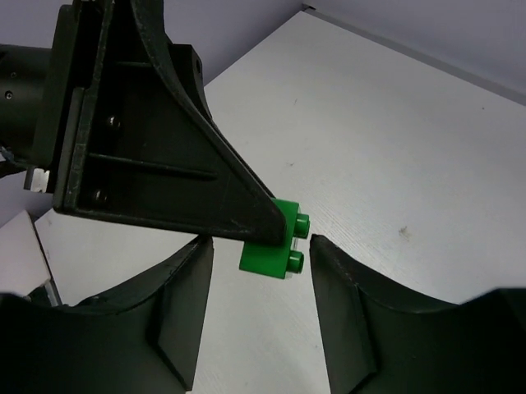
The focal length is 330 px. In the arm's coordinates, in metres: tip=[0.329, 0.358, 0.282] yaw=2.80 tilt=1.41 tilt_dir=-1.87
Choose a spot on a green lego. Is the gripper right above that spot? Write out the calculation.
Green lego: pixel (274, 262)
Spot straight below the gripper: (260, 241)
Offset right in the image ~ 0.010 m
Offset up in the image ~ -0.016 m
Image right, in the arm's axes = (cos(yaw), sin(yaw)) = (cos(2.80), sin(2.80)) = (-0.942, 0.335)
Image up, in the arm's axes = (-sin(yaw), cos(yaw)) = (-0.335, -0.942)
Move = offset right * image right + offset up * image up = 0.010 * (-0.942, 0.335) + (-0.016) * (-0.335, -0.942) = (-0.004, 0.018) m
Goal = tip + move = (0.329, 0.358) + (-0.004, 0.018) = (0.325, 0.376) m
Length of the move = sqrt((-0.004)**2 + 0.018**2) = 0.018 m
Lined up (within 0.02 m)? 0.018 < 0.02, so yes
